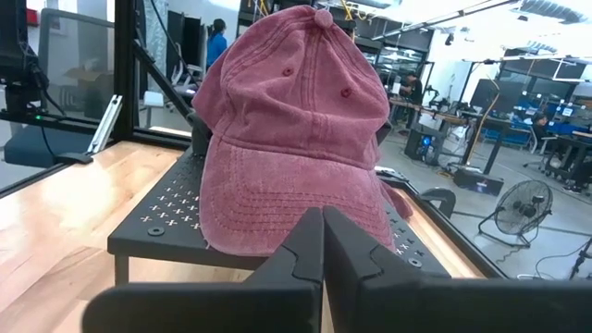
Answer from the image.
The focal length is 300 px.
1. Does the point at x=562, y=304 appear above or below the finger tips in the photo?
Below.
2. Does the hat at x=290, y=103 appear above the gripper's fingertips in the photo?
Yes.
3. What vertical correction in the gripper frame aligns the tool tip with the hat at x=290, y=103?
1 in up.
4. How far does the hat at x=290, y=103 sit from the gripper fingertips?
Roughly 5 in.
